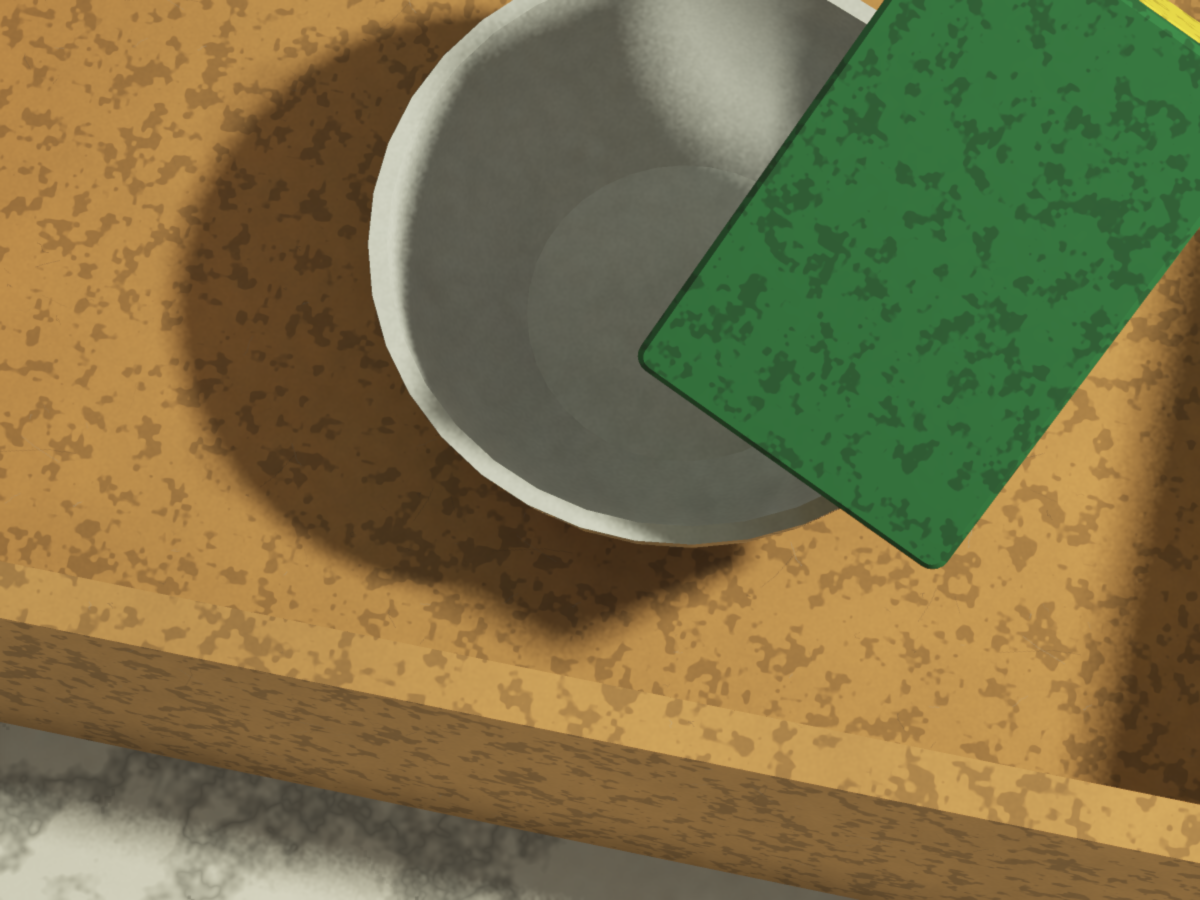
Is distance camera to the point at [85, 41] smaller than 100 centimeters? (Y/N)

Y

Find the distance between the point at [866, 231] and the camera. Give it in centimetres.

49.9

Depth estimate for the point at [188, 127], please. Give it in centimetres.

60.1

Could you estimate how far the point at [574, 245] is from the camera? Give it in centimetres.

58.9

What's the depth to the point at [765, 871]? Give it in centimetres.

55.4

